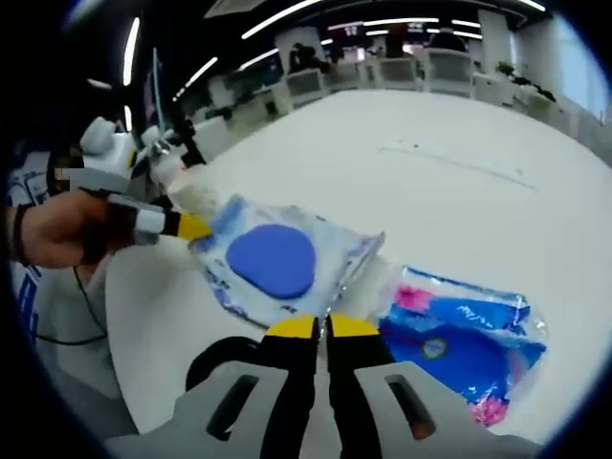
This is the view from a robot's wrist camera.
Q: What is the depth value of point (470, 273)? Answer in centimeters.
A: Roughly 13.3 cm from the viewpoint.
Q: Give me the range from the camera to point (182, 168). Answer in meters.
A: Maybe 0.276 m.
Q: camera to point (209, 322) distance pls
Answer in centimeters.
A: I'd estimate 16.5 cm.
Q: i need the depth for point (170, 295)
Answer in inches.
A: The camera is 8.0 in from point (170, 295).
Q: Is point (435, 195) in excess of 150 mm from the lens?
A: Yes.
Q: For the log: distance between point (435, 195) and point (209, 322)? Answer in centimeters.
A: Roughly 28.4 cm.
